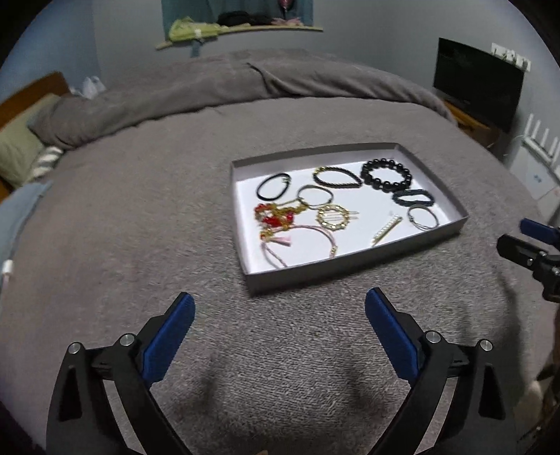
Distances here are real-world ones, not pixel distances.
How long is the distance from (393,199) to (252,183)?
20.5cm

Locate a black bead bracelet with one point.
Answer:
[386,174]

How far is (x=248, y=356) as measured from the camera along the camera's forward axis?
0.16 metres

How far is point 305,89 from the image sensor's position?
1.971 feet

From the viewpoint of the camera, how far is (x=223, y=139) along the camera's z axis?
1.413 ft

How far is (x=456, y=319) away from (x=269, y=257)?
0.712ft

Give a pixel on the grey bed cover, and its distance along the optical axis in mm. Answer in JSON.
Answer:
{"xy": [138, 218], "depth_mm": 285}

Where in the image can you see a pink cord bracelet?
(298, 242)

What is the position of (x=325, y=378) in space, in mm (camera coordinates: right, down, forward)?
(37, 120, 141)

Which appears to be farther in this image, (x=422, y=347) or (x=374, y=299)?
(x=374, y=299)

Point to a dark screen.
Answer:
[475, 83]

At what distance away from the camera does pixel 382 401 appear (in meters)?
0.12

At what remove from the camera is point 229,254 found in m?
0.23

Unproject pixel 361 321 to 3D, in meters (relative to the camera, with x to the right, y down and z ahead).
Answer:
(0.073, 0.084, 0.173)

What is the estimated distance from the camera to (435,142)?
41.4 centimetres

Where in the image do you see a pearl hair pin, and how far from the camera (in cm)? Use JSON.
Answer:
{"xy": [386, 231], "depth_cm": 24.3}

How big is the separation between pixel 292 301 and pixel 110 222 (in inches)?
12.44

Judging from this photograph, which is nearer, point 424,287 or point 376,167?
point 424,287

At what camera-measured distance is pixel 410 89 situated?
23.77 inches

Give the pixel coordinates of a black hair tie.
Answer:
[274,187]

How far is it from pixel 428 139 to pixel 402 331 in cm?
54.3

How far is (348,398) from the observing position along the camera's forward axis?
0.13 meters

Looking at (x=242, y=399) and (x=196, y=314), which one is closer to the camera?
(x=242, y=399)
